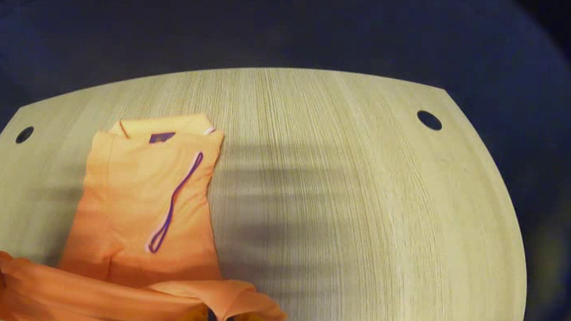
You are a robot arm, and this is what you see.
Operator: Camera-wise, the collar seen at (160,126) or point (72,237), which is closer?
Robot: point (72,237)
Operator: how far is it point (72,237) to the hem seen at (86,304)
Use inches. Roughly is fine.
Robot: 7
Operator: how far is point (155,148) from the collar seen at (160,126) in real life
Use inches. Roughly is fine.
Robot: 3
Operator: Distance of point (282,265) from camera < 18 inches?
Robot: yes
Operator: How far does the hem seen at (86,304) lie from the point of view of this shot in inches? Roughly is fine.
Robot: 4
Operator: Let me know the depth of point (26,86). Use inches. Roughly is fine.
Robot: 16
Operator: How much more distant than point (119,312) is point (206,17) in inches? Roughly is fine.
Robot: 11
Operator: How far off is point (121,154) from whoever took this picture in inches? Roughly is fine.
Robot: 13
